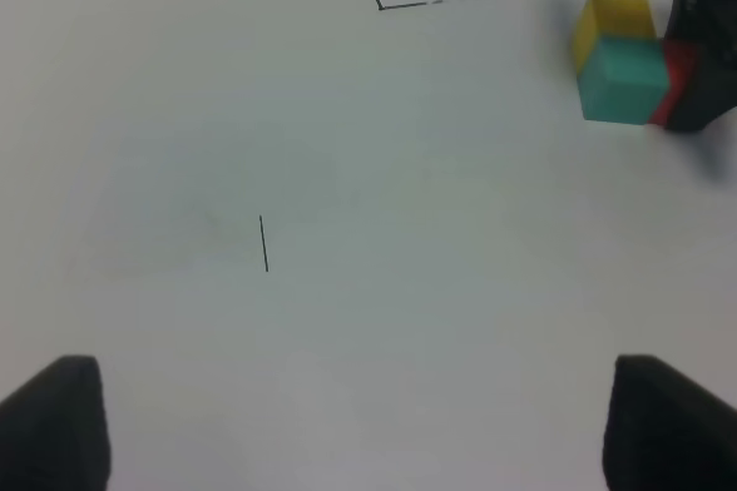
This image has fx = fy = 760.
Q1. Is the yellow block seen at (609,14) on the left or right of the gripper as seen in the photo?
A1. right

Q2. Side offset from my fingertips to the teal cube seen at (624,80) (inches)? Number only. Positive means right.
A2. 6.7

